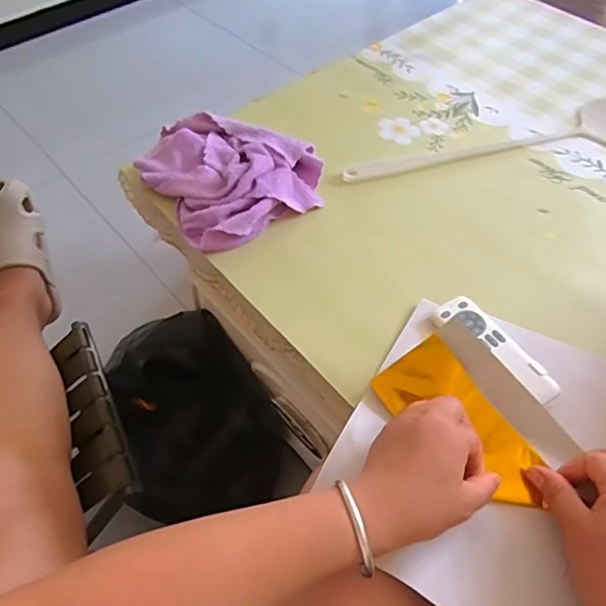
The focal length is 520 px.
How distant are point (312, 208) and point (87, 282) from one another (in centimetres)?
107.0

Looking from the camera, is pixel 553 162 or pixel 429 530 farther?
pixel 553 162

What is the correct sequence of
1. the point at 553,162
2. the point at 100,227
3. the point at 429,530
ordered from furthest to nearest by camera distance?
the point at 100,227, the point at 553,162, the point at 429,530

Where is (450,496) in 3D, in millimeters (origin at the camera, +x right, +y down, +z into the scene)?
(100, 132, 357)

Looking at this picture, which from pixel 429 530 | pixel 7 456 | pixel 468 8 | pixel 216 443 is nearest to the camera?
pixel 429 530

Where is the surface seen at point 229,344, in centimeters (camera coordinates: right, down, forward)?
(-11.5, 6.5, 82.3)

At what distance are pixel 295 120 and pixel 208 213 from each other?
217 millimetres

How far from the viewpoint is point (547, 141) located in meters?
0.684

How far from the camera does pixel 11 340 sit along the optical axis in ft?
2.443

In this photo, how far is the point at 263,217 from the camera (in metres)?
0.584

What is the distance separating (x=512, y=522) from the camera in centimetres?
40.0

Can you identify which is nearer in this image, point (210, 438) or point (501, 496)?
point (501, 496)

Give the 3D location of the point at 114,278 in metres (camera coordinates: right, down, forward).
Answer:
(-0.536, -0.069, 1.491)

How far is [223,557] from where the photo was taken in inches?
12.55

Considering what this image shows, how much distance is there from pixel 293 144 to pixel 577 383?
0.415m

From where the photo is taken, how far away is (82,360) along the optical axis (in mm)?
756

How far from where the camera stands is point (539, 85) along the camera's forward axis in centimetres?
75.9

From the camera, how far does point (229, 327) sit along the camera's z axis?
810 mm

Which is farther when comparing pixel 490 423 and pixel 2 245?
pixel 2 245

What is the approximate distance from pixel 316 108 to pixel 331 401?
16.65 inches

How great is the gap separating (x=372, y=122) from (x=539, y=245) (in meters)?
0.281

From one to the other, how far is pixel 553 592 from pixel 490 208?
40.1 centimetres

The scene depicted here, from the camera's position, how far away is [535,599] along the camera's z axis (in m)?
0.371
